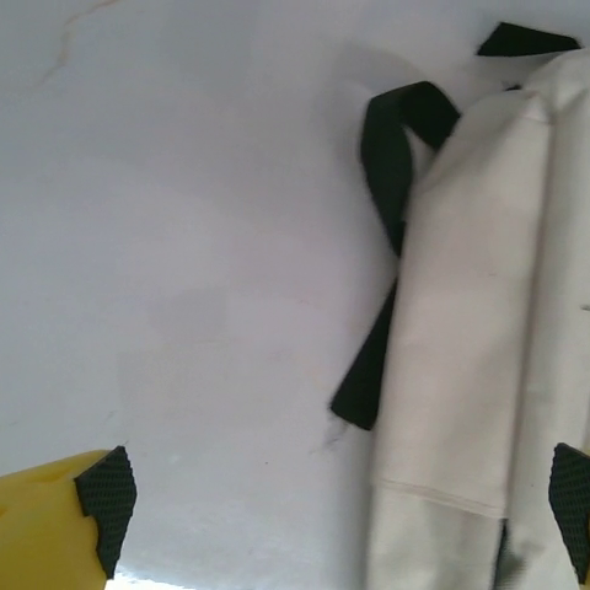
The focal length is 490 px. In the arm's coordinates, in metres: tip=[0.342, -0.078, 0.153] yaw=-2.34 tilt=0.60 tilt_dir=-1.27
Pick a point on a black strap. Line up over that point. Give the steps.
Black strap: pixel (389, 159)
Spot straight below the gripper: (247, 390)
Gap right in the image ≈ 0.055 m
Gap up in the image ≈ 0.100 m
Image right, in the arm's axes = (cos(yaw), sin(yaw)) = (cos(-2.34), sin(-2.34)) = (-0.696, -0.718)
Image up, in the arm's axes = (-sin(yaw), cos(yaw)) = (0.718, -0.696)
Move = gap right × image right + gap up × image up = 0.055 × (-0.696, -0.718) + 0.100 × (0.718, -0.696) = (0.034, -0.109) m
Goal = tip + move = (0.342, -0.078) + (0.034, -0.109) = (0.376, -0.187) m
Distance to move = √(0.034² + (-0.109)²) = 0.114 m
Lined up already (within 0.02 m)? 0.114 ≥ 0.02, so no
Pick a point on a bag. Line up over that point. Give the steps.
Bag: pixel (479, 307)
Spot straight below the gripper: (247, 390)
Gap right in the image ≈ 0.091 m
Gap up in the image ≈ 0.037 m
Image right, in the arm's axes = (cos(yaw), sin(yaw)) = (cos(-2.34), sin(-2.34)) = (-0.696, -0.718)
Image up, in the arm's axes = (-sin(yaw), cos(yaw)) = (0.718, -0.696)
Move = gap right × image right + gap up × image up = 0.091 × (-0.696, -0.718) + 0.037 × (0.718, -0.696) = (-0.037, -0.091) m
Goal = tip + move = (0.342, -0.078) + (-0.037, -0.091) = (0.305, -0.169) m
Distance to move = √((-0.037)² + (-0.091)²) = 0.098 m
Lined up already (within 0.02 m)? 0.098 ≥ 0.02, so no
